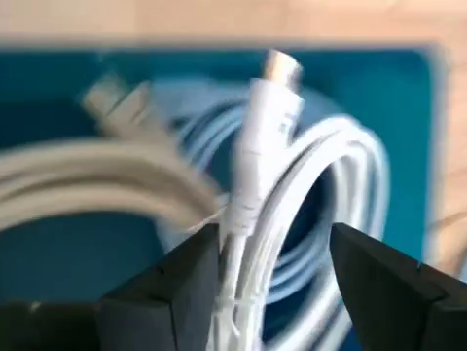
Which horizontal and vertical shift centers the end effector on the blue bin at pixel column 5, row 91 in cm?
=> left 11.2 and up 4.5
how far ahead along the gripper direction is the blue bin
Give it in cm. Number only.
=> 4.0
